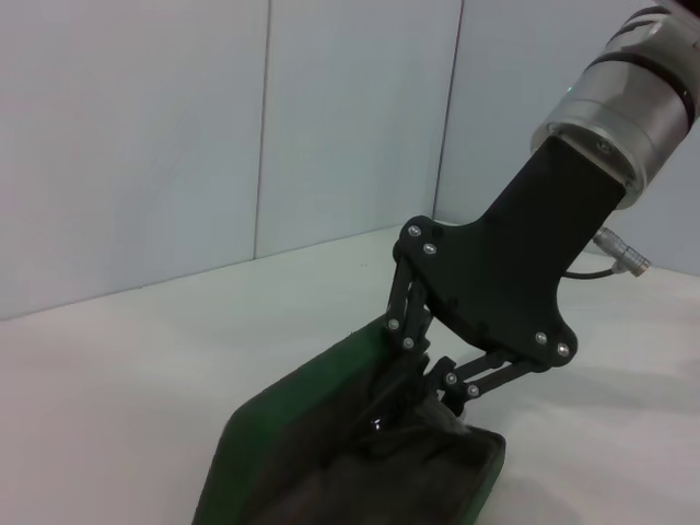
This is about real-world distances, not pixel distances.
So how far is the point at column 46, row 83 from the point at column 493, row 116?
Around 60.9 cm, point to point.
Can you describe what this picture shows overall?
A robot arm with a black two-finger gripper reaches down from the upper right toward an open, dark-lined object with a green edge. The object rests on a plain white surface. Pale wall panels with thin seams stand behind it.
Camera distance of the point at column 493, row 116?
Around 89.1 cm.
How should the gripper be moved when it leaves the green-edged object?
Back it out slowly along the direction it went in, so the fingers don't catch on the rim.
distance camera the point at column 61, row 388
It's 38.4 cm away.
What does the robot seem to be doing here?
Reaching into or gripping the green-edged object
